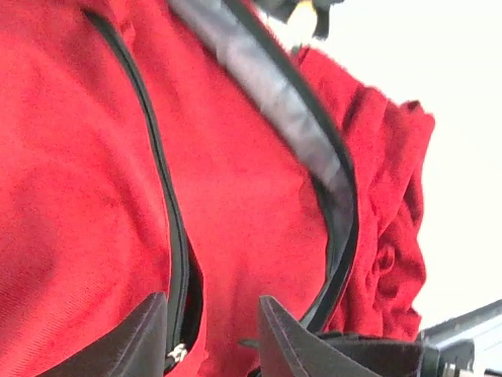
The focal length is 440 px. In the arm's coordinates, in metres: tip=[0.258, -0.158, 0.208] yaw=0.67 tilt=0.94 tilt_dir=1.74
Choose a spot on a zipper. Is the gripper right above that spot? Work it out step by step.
Zipper: at (178, 279)
Spot straight below the gripper: (122, 271)
Error right in the picture: about 0.024 m
Error up in the picture: about -0.004 m
Picture right, in the arm's axes = (cos(yaw), sin(yaw)) = (cos(0.67), sin(0.67)) = (0.784, 0.621)
Picture up, in the arm's axes = (-sin(yaw), cos(yaw)) = (-0.621, 0.784)
Move = error right * picture right + error up * picture up = 0.024 * (0.784, 0.621) + (-0.004) * (-0.621, 0.784) = (0.021, 0.012) m
Goal = tip + move = (0.258, -0.158) + (0.021, 0.012) = (0.279, -0.146) m
Distance to move = sqrt(0.021^2 + 0.012^2) = 0.024 m
Lined up (within 0.02 m)? 0.024 >= 0.02, so no
